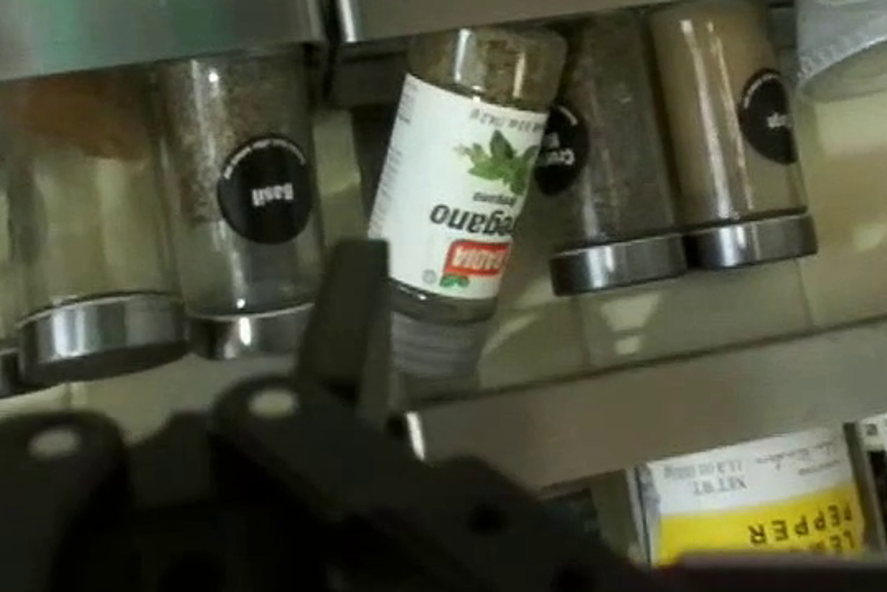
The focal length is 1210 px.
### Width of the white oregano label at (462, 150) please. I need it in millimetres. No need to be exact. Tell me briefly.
Close to 42 mm.

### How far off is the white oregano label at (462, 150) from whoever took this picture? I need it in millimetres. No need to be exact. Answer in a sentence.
That's 340 mm.

